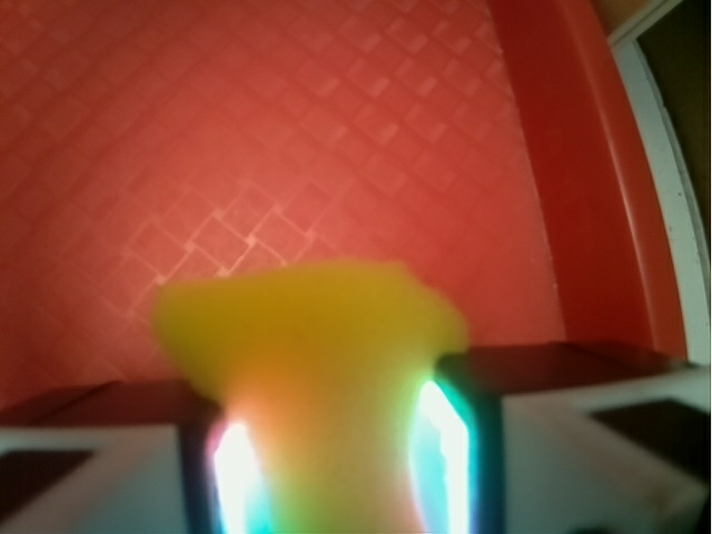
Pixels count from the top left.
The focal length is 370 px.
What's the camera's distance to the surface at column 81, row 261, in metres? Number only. 0.06
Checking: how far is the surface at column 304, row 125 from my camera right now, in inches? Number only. 3
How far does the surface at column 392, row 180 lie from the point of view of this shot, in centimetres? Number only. 7
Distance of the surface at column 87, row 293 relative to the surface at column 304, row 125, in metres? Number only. 0.05
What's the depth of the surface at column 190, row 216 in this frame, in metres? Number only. 0.07
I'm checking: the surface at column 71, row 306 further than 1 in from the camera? yes
